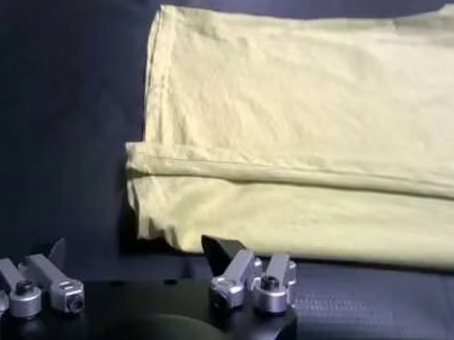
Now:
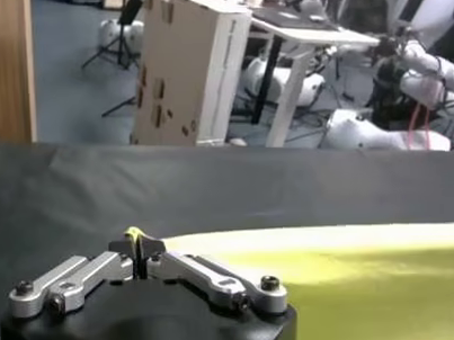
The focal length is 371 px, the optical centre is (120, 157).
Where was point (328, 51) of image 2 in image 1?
out of view
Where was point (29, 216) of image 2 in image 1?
[96, 6]
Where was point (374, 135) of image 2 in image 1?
out of view
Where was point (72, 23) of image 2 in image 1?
out of view
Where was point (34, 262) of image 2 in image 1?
[98, 29]
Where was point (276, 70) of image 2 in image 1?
out of view
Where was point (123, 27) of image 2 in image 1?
out of view
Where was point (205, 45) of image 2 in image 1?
out of view
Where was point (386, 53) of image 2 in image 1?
out of view
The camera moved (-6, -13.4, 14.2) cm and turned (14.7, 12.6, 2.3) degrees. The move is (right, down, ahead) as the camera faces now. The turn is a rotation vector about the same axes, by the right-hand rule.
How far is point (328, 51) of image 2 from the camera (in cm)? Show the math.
Match in image 1: out of view, so can't triangulate
Depth by eye ≈ 206.9 cm
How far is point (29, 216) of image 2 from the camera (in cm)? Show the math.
Match in image 1: (96, 6)
Lens distortion: small
Corrected for the turn = (96, 6) rotated by (-14.7, -12.6, -2.3) degrees = (12, 108)
Parallax in y = 108 - 216 = -108 px
Pixels from centre = 108 - 157 = -49 px
Depth = (focal length · move down - pixels from centre · move ahead) / parallax = (371 · (-13.4) - (-49) · 14.2) / (-108) = (-4971.4 - (-695.8)) / (-108) = -4275.6 / (-108) = 39.6 cm
